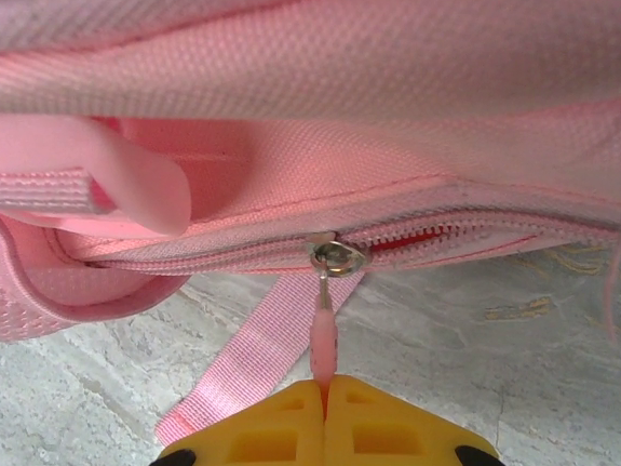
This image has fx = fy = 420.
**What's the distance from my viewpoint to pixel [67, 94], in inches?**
2.0 inches

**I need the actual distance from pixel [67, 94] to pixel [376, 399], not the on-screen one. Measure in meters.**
0.070 meters

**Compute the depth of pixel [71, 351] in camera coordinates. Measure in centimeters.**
18.5 centimeters

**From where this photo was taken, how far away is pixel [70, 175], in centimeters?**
5.7 centimeters

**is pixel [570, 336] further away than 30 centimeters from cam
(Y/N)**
N

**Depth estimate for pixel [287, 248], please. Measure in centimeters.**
9.1 centimeters

